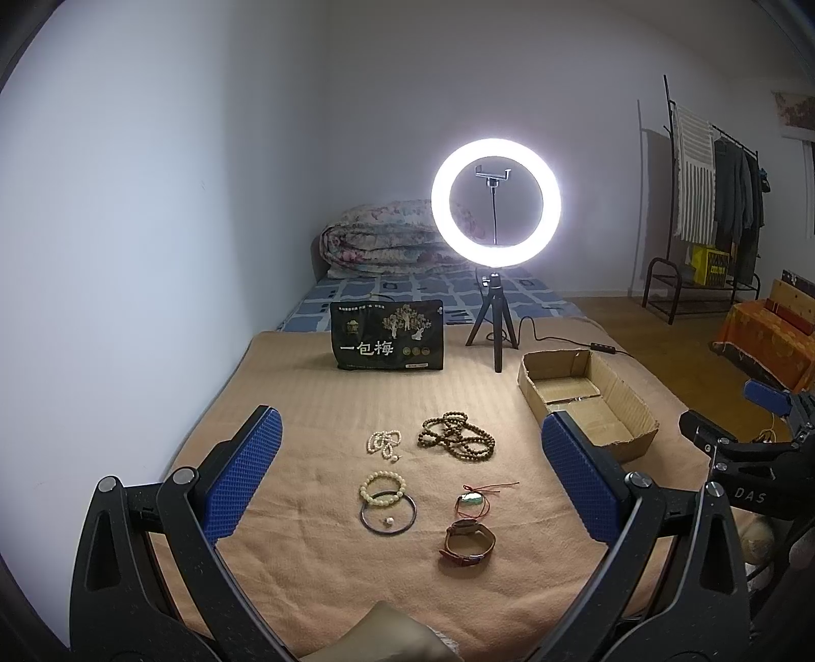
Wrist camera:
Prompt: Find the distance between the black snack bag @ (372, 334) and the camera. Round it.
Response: 65 cm

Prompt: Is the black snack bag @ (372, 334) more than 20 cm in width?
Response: no

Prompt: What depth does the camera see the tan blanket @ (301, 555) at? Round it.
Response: 28 cm

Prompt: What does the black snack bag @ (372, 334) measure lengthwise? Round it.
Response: 23 cm

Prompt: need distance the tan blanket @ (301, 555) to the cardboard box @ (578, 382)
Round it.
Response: 57 cm

